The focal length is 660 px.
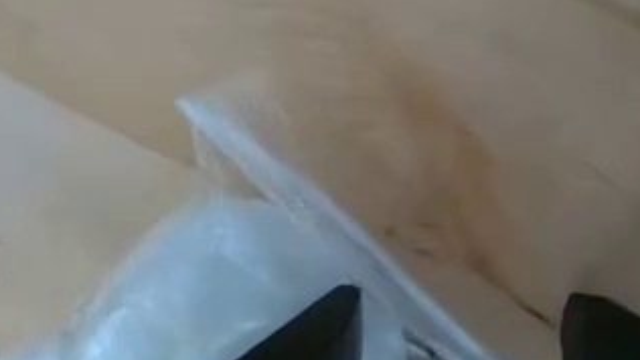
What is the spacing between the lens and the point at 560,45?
90mm

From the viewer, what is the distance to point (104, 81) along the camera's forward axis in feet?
0.438

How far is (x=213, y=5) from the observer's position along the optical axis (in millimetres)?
116

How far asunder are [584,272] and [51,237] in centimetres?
11.7

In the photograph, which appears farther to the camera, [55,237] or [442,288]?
[55,237]

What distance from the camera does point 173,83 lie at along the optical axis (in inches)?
4.95

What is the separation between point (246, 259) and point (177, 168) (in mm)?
24

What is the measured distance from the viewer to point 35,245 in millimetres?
160

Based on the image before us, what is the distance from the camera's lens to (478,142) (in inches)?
3.94

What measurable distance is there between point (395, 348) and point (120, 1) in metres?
0.080

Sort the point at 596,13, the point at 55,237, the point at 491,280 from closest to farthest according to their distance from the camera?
1. the point at 596,13
2. the point at 491,280
3. the point at 55,237

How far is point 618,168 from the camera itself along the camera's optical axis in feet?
0.298

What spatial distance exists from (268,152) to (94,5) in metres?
0.043

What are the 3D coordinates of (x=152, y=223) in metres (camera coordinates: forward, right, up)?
(0.140, -0.034, -0.009)

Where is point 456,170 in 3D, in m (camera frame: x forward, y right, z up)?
(0.103, 0.022, 0.001)

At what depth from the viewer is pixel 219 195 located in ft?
0.415

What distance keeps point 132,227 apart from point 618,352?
0.101 metres

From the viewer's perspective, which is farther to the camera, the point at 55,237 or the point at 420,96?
the point at 55,237

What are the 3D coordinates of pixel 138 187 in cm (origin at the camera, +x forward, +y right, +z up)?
(13.8, -3.6, -0.2)

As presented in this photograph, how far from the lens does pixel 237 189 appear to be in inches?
4.88

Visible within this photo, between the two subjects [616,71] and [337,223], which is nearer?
[616,71]

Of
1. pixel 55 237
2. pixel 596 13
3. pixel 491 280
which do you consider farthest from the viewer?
pixel 55 237
